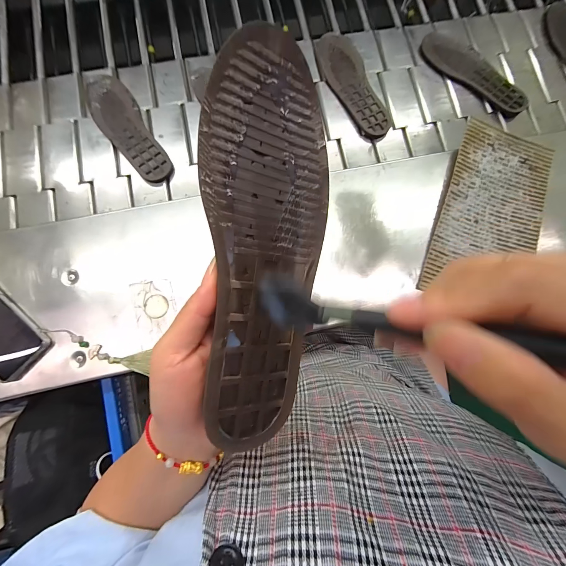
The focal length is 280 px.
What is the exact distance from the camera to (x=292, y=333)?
0.594 feet

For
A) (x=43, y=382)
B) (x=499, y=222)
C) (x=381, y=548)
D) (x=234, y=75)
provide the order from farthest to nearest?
(x=499, y=222) → (x=43, y=382) → (x=381, y=548) → (x=234, y=75)

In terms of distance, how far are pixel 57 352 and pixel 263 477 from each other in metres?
0.372

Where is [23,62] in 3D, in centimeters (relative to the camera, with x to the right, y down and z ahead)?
(-50.9, -43.4, 54.5)

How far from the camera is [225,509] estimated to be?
18.5 cm

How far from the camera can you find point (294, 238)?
17.1 cm

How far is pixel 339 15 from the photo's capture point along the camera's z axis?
2.855ft

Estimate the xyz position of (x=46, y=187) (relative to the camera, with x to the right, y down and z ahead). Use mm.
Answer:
(-416, -169, 488)

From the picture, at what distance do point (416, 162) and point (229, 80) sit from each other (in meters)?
0.430

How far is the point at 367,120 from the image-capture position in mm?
515

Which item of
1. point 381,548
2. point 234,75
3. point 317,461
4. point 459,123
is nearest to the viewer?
point 234,75

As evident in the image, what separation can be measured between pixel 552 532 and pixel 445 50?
740mm

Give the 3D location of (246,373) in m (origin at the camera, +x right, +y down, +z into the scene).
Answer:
(-0.022, 0.055, 0.168)

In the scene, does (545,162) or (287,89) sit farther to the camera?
(545,162)

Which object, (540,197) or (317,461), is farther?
(540,197)

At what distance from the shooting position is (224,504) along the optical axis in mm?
188

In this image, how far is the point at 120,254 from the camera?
0.439m

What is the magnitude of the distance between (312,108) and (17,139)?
62.8cm

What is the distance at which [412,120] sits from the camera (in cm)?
54.0

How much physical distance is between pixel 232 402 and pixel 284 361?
0.133 ft

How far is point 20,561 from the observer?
0.692ft

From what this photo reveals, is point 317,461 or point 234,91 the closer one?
point 234,91
